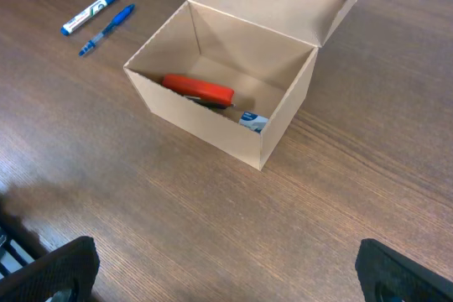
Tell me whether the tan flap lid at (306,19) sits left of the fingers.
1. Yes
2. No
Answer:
2.
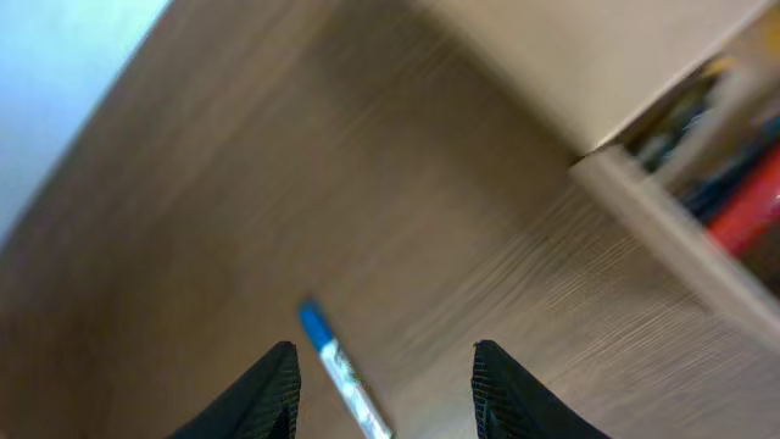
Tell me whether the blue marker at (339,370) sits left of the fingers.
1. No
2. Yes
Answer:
2.
